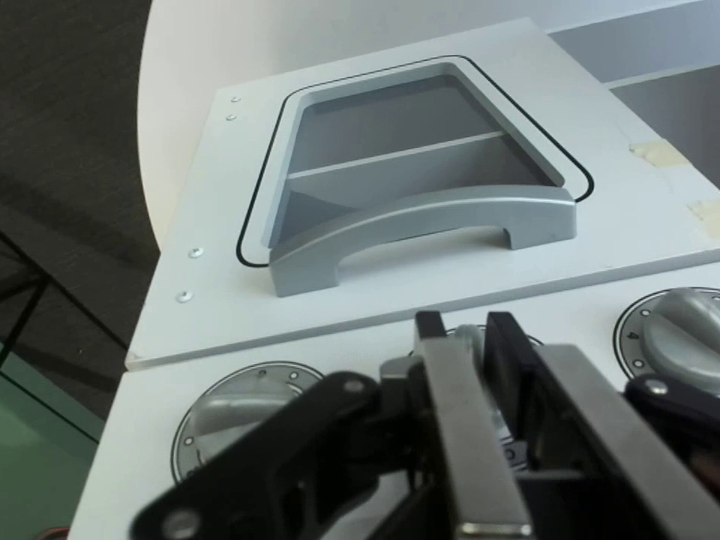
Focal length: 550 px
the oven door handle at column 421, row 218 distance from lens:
8.2 inches
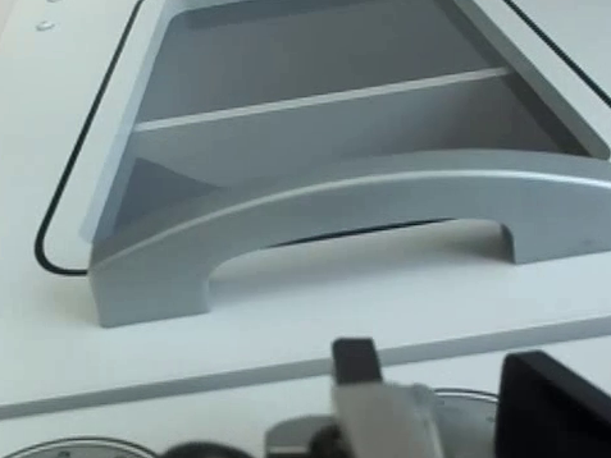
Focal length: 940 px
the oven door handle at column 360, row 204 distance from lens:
8.1 inches
